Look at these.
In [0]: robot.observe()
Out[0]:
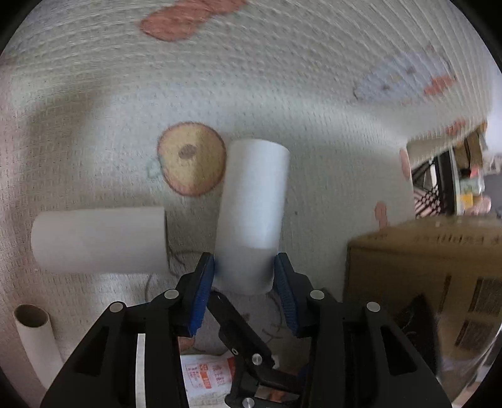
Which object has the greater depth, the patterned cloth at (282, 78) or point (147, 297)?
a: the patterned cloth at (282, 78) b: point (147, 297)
a: the patterned cloth at (282, 78)
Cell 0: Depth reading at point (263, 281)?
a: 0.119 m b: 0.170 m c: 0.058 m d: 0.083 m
a: 0.119 m
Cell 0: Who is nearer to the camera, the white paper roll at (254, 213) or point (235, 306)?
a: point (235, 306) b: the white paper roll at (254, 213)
b: the white paper roll at (254, 213)
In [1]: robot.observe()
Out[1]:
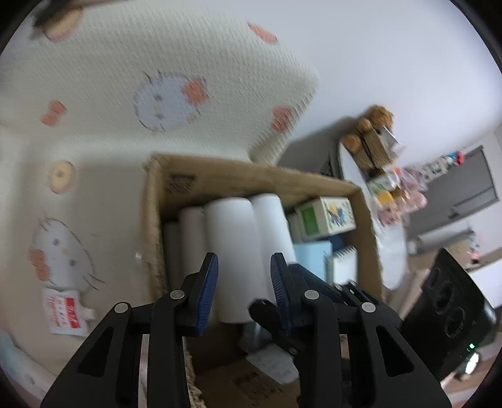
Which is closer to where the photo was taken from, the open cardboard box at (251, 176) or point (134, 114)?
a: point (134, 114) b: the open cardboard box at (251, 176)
b: the open cardboard box at (251, 176)
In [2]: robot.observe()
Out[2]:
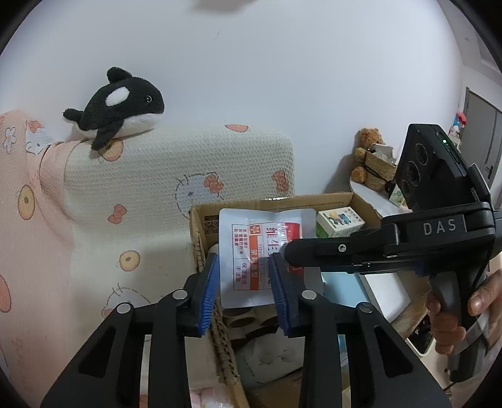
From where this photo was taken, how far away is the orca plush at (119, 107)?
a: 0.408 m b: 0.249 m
b: 0.249 m
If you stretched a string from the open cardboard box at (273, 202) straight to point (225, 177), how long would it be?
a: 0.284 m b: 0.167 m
b: 0.167 m
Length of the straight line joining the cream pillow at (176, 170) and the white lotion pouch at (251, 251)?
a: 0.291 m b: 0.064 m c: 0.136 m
a: 0.291 m
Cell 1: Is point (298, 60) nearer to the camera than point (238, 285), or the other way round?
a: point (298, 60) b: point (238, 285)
b: point (238, 285)
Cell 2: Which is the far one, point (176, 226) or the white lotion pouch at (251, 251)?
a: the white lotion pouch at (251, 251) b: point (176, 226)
b: point (176, 226)
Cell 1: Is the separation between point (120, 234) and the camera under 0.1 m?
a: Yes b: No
b: No
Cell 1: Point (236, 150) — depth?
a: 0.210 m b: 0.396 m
b: 0.396 m
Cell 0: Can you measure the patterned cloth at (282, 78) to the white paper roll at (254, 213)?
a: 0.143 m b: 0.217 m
a: 0.143 m
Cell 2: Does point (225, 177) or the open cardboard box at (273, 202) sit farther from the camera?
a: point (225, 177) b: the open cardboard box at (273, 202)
a: point (225, 177)
